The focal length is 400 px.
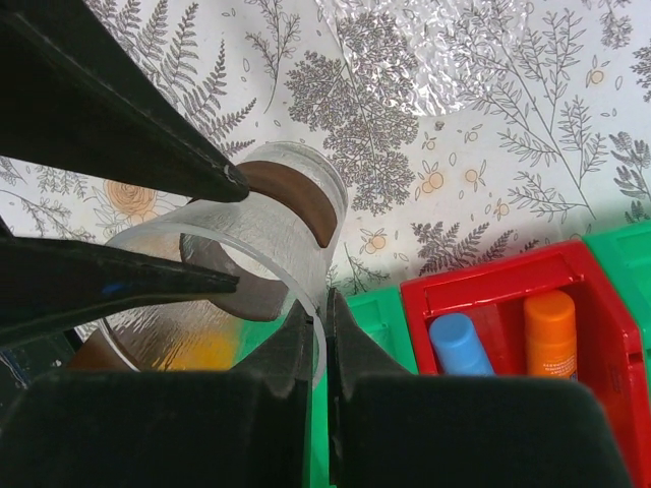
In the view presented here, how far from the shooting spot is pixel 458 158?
27.5 centimetres

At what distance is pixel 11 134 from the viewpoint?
0.084 metres

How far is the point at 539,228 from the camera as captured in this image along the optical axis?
0.282m

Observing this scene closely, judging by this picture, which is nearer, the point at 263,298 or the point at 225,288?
the point at 225,288

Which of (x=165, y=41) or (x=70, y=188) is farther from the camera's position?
(x=70, y=188)

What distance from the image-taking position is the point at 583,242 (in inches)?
9.97

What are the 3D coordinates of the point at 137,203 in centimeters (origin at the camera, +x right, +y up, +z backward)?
(-14.5, 3.4, -30.7)

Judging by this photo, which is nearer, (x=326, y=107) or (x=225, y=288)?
(x=225, y=288)

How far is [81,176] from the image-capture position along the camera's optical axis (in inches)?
12.05

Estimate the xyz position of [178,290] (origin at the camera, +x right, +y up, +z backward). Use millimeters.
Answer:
(-37, -11, -100)

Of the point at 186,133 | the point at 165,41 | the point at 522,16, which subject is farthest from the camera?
the point at 165,41

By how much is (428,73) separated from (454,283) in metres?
0.139

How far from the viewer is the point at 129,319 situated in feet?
0.493

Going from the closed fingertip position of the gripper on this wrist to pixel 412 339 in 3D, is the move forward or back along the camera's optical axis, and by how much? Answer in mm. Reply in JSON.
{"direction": "forward", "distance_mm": 102}

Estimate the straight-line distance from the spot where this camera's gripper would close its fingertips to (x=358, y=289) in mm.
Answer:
161

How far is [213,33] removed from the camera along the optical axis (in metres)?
0.269

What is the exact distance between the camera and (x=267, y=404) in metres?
0.042

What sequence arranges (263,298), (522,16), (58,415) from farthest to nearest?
(522,16) > (263,298) > (58,415)

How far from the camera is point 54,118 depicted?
7.6 cm

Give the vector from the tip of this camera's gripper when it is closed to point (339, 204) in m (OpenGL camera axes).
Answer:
(0.008, 0.040, -0.041)

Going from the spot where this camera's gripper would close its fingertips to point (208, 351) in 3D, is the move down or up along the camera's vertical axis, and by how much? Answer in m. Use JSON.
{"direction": "down", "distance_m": 0.025}

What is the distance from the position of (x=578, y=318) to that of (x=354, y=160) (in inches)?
7.08

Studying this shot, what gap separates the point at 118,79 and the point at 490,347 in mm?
301

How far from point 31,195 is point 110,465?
0.363 metres

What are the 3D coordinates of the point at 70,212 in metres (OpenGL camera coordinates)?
(-0.203, 0.028, -0.315)

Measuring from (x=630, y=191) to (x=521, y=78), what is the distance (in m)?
0.108

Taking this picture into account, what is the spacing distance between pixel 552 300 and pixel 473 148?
11.1 cm
